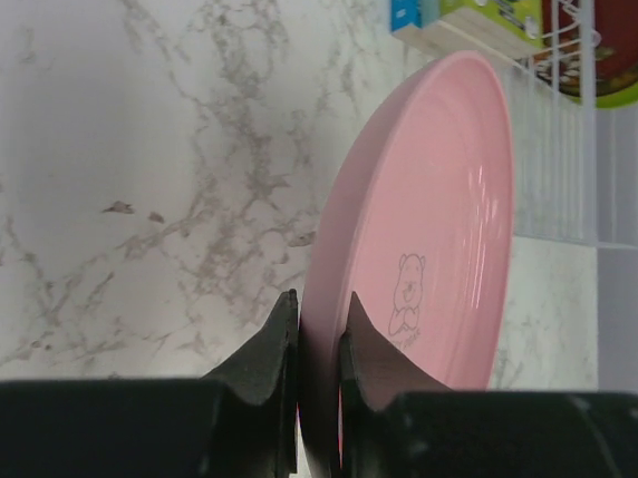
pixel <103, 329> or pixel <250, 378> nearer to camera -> Pixel <250, 378>
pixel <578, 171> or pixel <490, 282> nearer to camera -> Pixel <490, 282>
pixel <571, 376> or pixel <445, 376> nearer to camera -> Pixel <445, 376>
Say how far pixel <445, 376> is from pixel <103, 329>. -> 185 mm
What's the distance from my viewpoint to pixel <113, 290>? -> 231 mm
